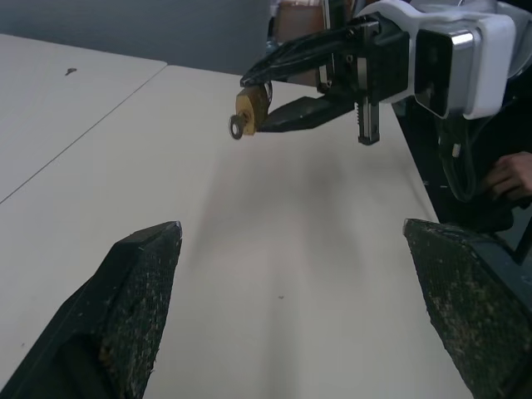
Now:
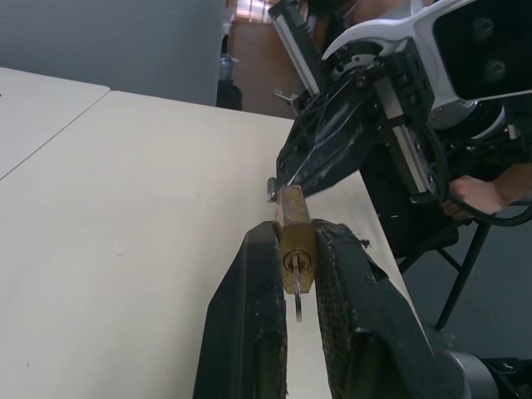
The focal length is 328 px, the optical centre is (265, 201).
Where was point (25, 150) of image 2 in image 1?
[99, 116]
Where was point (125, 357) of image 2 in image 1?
[192, 283]
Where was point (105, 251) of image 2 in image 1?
[172, 199]
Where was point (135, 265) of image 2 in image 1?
[198, 211]
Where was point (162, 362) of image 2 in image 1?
[224, 289]
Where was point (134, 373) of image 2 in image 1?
[200, 295]
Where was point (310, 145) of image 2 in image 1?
moved
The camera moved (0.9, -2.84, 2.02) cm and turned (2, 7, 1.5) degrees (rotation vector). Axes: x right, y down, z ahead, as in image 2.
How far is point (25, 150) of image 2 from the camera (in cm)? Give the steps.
Same point in image 1: (99, 116)
Lens distortion: small
Without the rotation = (99, 116) rotated by (-2, -7, -1.5) degrees = (45, 127)
Parallax in y = 127 - 150 = -23 px
Pixels from centre = 127 - 201 = -74 px
Depth = (focal length × move down - pixels from centre × move ahead) / parallax = (328 × (-2.84) - (-74) × 2.02) / (-23) = (-931.52 - (-149.48)) / (-23) = -782.04 / (-23) = 34.0 cm
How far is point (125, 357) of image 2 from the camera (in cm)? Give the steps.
Same point in image 1: (192, 283)
Lens distortion: small
Without the rotation = (192, 283) rotated by (-2, -7, -1.5) degrees = (150, 301)
Parallax in y = 301 - 357 = -56 px
Pixels from centre = 301 - 201 = 100 px
Depth = (focal length × move down - pixels from centre × move ahead) / parallax = (328 × (-2.84) - 100 × 2.02) / (-56) = (-931.52 - 202) / (-56) = -1133.52 / (-56) = 20.2 cm
